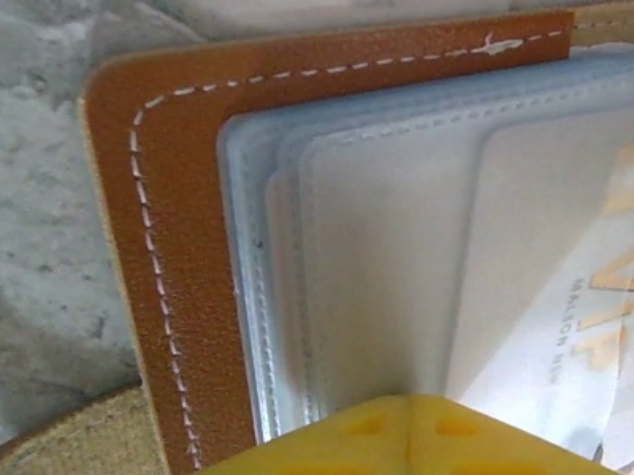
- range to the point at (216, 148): 6.6 centimeters
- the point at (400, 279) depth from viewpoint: 7.8 centimeters
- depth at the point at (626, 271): 9.4 centimeters
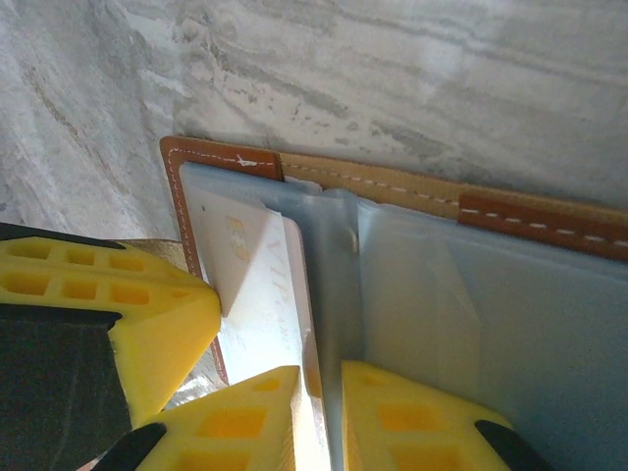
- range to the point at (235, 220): 9.9 centimeters
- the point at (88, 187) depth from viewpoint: 21.9 centimeters
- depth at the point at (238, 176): 9.6 centimeters
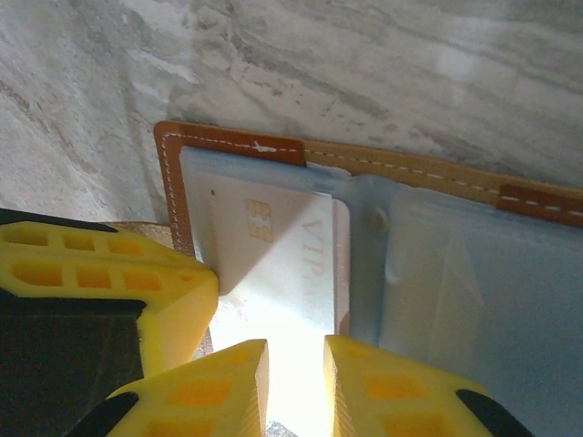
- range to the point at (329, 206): 7.9 centimeters
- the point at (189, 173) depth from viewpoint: 10.8 centimeters
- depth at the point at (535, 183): 6.3 centimeters
